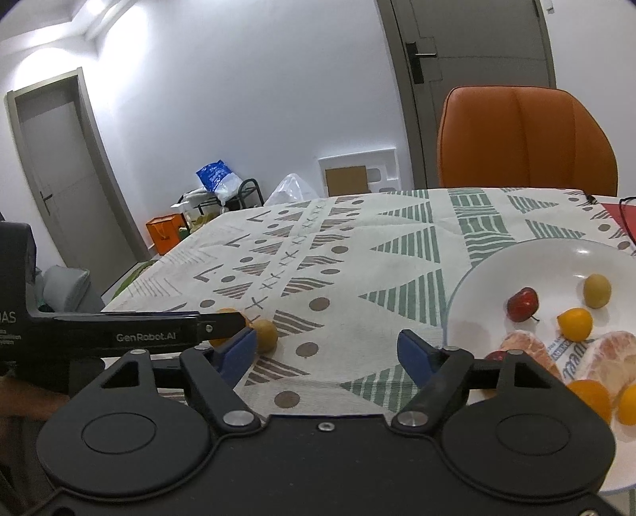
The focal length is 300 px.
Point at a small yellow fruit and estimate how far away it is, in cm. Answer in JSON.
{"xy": [266, 328], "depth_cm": 23.1}
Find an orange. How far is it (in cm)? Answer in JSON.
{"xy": [575, 321], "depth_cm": 14.8}
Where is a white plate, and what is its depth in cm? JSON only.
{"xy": [553, 266], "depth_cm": 19.5}
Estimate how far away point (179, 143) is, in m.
1.938
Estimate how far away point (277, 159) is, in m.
1.806
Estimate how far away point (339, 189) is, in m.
1.724
